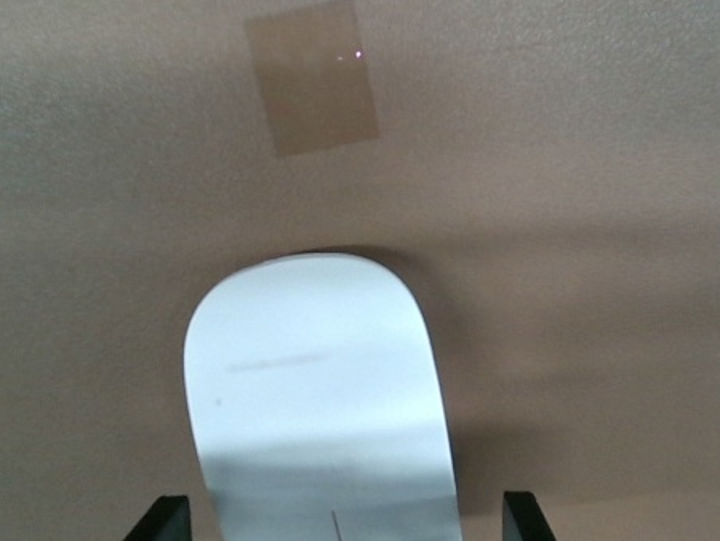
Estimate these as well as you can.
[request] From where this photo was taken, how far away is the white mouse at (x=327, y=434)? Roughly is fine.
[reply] 6 inches
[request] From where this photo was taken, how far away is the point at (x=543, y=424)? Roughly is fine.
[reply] 6 inches
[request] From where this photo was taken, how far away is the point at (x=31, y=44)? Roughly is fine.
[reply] 5 inches
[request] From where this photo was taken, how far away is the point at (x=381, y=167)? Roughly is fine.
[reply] 6 inches
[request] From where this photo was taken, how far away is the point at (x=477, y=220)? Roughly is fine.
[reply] 6 inches
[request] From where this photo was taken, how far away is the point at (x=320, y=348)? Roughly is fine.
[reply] 5 inches
